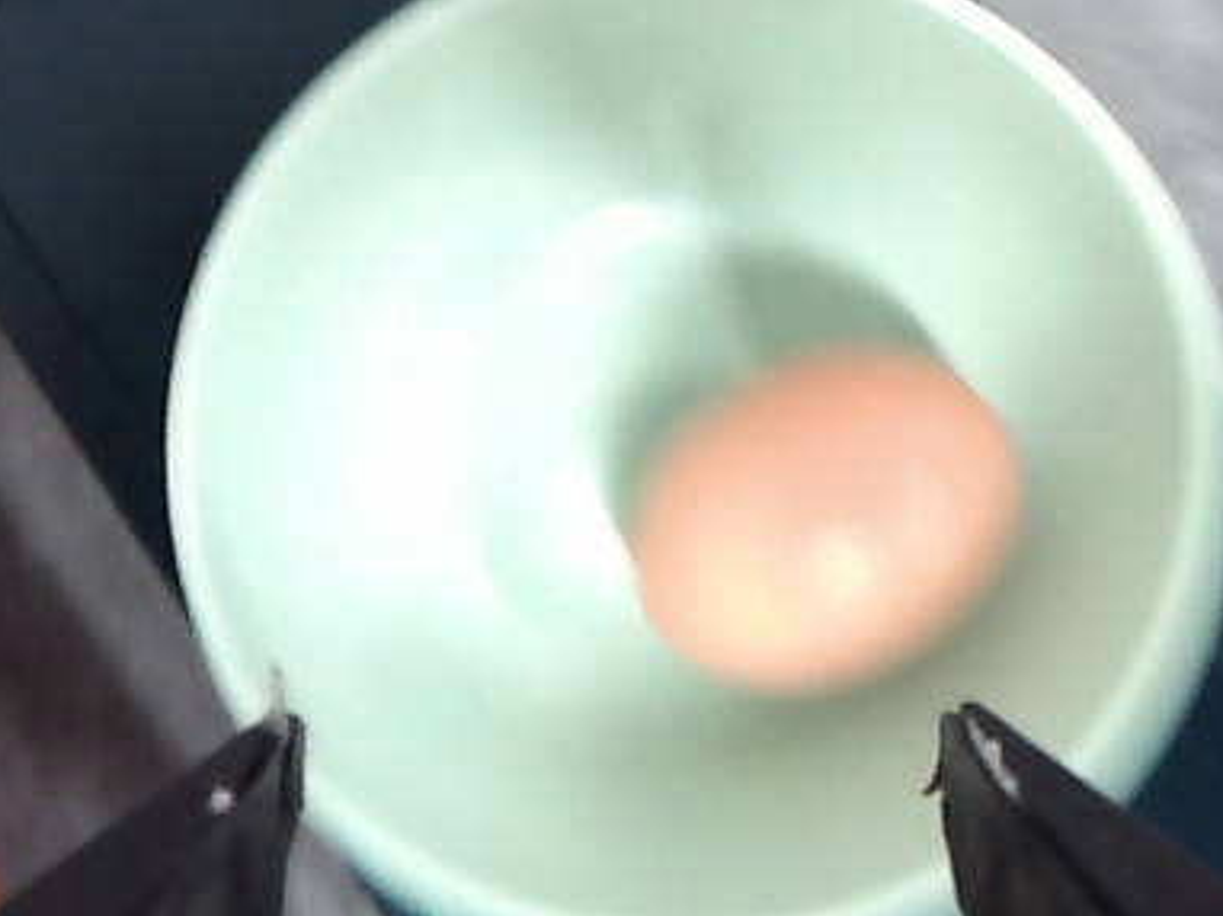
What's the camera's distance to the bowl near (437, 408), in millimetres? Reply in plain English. From where the picture was taken, the bowl near (437, 408) is about 234mm away.
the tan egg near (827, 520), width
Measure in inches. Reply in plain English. The tan egg near (827, 520) has a width of 2.5in.
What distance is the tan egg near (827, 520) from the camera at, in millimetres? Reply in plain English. From the lens, the tan egg near (827, 520) is about 226mm away.
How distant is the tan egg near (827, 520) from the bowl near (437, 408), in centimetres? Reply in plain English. A string stretched from the bowl near (437, 408) to the tan egg near (827, 520) would measure 6.5cm.
